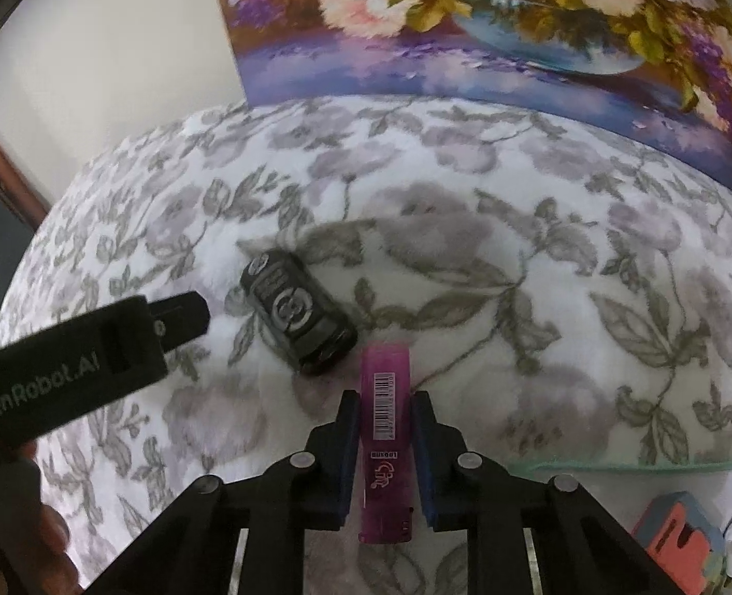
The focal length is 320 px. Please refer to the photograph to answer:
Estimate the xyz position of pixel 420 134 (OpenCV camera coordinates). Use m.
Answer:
(0.039, -0.123, 0.215)

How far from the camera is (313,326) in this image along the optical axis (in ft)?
0.413

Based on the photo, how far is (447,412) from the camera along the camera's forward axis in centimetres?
12.4

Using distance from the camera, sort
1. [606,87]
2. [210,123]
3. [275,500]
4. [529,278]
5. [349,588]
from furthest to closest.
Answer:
[210,123] > [606,87] > [529,278] > [349,588] > [275,500]

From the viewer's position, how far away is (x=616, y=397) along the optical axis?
0.359 feet

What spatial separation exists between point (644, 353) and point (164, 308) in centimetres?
21.6

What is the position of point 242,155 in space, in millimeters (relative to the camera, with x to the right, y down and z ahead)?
(-109, -126, 247)

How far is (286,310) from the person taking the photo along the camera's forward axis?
5.14 inches

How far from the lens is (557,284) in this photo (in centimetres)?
14.1

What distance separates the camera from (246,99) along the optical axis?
0.293 metres

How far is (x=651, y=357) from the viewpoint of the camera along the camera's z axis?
0.112 metres

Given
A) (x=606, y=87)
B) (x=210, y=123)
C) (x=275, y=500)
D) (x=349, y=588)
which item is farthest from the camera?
(x=210, y=123)

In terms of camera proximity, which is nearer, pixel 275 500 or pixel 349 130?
pixel 275 500

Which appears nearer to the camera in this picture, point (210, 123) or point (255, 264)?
point (255, 264)

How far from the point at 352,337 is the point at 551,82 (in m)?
0.266

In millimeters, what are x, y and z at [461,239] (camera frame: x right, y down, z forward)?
(49, -30, 157)

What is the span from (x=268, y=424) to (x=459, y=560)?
105 mm

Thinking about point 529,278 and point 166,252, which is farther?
point 166,252

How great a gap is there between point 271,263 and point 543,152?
20.0 centimetres

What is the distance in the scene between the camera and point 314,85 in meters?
0.266

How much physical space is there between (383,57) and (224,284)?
0.772ft

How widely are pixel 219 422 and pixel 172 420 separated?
34 millimetres

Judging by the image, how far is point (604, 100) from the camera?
7.07 inches
